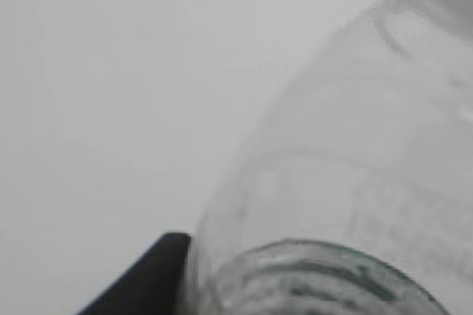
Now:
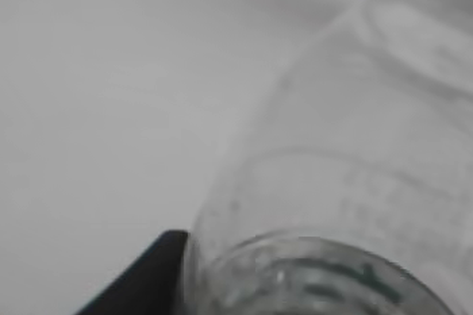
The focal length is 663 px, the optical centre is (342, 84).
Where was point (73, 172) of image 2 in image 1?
out of view
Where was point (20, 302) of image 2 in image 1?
out of view
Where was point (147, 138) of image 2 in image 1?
[69, 207]
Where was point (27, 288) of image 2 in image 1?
out of view
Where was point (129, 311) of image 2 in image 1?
on the gripper
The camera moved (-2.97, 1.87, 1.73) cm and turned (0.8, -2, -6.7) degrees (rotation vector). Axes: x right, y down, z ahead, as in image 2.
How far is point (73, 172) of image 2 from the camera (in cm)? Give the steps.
Match in image 1: out of view, so can't triangulate
Depth by eye ≈ 21.9 cm
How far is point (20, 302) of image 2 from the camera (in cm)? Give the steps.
Match in image 1: out of view, so can't triangulate
Depth by eye ≈ 17.9 cm
